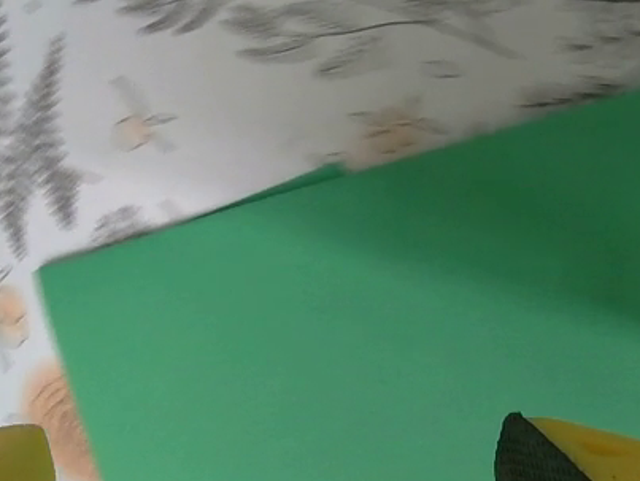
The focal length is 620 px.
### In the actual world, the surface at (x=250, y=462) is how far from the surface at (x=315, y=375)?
33 millimeters

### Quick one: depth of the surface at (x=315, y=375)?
157 millimeters

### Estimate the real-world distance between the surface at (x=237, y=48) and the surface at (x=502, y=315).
85 millimeters

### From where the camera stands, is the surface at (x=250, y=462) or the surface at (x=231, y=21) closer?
the surface at (x=231, y=21)

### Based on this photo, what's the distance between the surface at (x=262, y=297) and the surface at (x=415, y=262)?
38 millimeters

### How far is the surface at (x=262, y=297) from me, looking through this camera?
154 millimeters

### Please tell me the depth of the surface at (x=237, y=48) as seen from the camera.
140 millimeters

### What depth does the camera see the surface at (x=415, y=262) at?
143 millimeters

